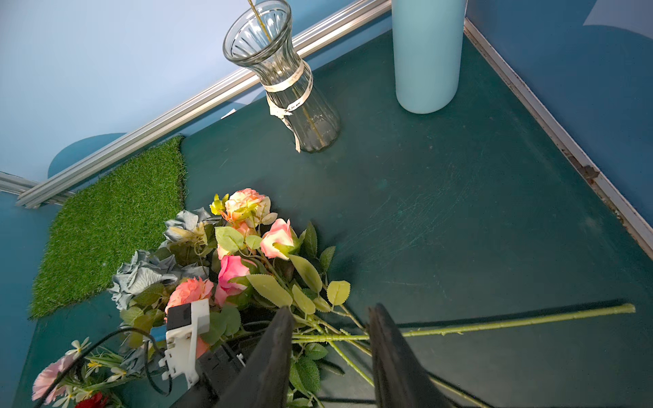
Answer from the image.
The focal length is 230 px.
### Nudging the light-blue vase so it sits nearer the image's vertical centre line means moving it which way, left or right?
left

### Scanning the photo from the right edge inward, does the light-blue vase show up later than the pink flower near column 280, row 234?
no

